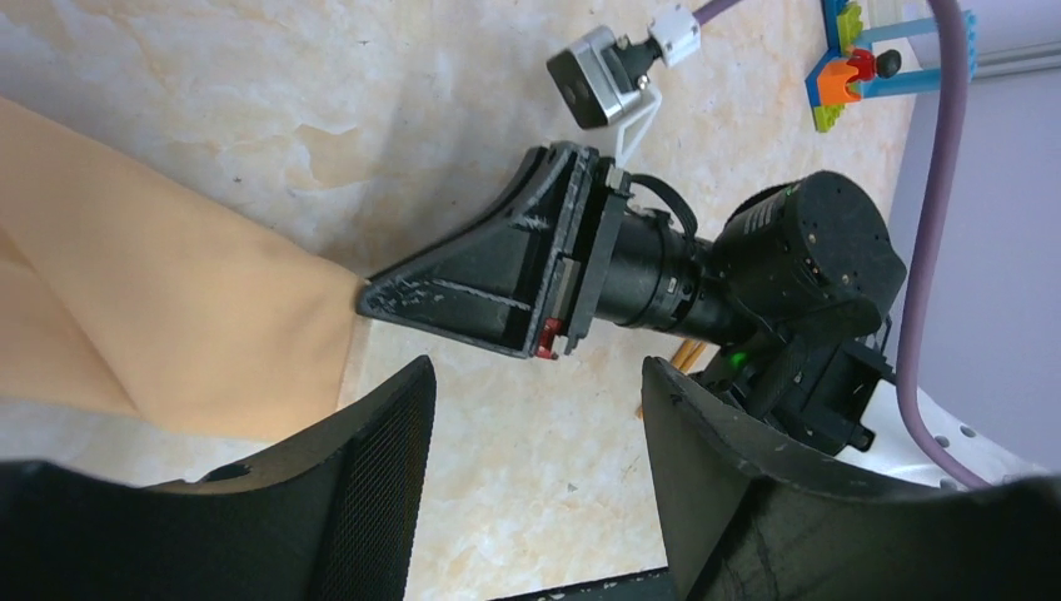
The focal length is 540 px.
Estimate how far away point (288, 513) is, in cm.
6.3
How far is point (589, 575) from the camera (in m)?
0.435
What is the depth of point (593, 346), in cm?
39.9
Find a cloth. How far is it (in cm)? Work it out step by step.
Position in the image: (182, 324)
Edge pixels: (143, 419), (188, 190)
Apparent size = sqrt((188 - 143)^2 + (419 - 190)^2) = 233 px
Real size: about 9.0 cm
Distance from the camera = focal length * real size / apparent size = 540 * 9.0 / 233 = 20.9 cm
